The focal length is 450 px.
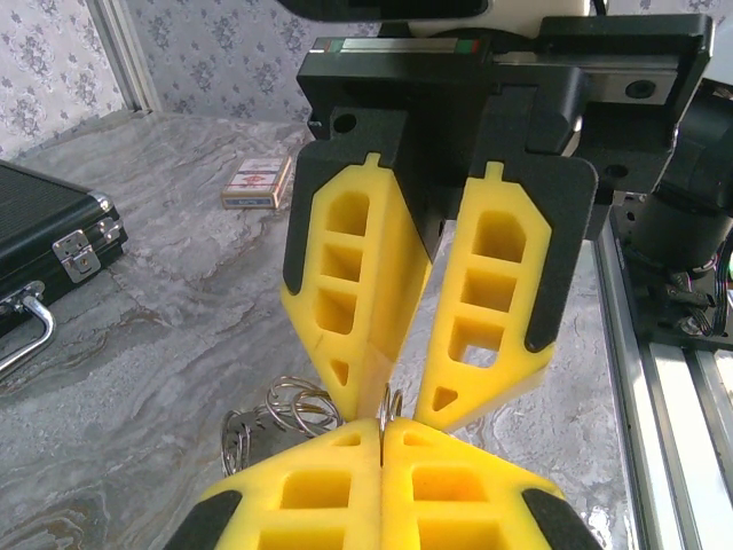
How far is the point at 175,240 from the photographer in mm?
438

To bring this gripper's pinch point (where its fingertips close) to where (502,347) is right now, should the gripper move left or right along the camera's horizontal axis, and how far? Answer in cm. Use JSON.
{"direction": "right", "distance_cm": 2.6}

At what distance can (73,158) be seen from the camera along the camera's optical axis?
58.9cm

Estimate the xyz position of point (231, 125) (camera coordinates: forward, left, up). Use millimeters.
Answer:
(654, 205, 219)

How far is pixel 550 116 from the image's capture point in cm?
9.3

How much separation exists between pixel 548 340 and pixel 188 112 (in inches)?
33.49

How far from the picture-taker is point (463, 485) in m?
0.07

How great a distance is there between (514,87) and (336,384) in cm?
7.8

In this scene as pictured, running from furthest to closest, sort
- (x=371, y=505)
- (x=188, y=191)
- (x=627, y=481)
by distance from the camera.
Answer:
1. (x=188, y=191)
2. (x=627, y=481)
3. (x=371, y=505)

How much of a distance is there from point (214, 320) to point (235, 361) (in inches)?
1.90

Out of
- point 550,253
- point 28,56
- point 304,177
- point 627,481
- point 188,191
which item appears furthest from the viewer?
point 28,56

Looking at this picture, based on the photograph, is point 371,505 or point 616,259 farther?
point 616,259

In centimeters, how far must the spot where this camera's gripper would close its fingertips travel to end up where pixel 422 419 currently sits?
1.3

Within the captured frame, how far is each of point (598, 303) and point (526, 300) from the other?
0.30 metres

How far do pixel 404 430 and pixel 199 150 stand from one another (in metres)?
0.59

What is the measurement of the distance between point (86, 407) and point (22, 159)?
0.47m

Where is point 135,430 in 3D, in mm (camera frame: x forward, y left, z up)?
(281, 149, -98)

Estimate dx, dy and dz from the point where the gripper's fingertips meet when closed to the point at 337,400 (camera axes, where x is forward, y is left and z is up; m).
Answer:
(0.015, 0.010, 0.005)

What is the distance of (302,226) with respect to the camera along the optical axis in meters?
0.11

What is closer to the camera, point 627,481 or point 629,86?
point 629,86

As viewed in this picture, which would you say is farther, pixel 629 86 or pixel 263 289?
pixel 263 289

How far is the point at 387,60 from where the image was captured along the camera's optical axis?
0.11 meters

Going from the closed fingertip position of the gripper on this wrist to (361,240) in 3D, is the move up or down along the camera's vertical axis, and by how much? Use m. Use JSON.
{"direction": "up", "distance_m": 0.043}

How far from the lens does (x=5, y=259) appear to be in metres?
0.33

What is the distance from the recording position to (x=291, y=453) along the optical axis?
0.08 m

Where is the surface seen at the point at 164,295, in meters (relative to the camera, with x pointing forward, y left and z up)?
(0.378, 0.175, -0.016)

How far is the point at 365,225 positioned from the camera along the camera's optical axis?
11.6cm
